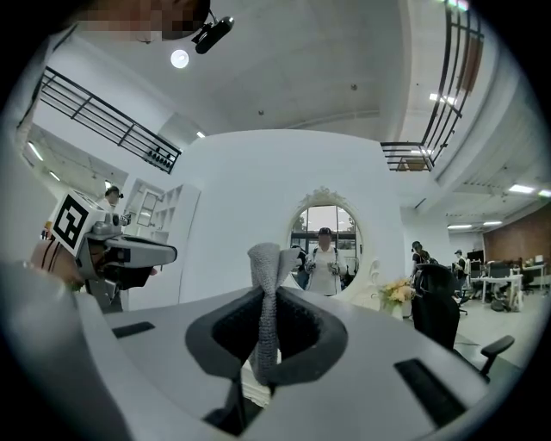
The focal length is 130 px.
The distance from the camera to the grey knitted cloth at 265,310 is 0.3ft.
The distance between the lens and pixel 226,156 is 5.1ft.
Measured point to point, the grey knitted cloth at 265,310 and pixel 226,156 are 6.0ft apart.
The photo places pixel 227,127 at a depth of 14.4ft.
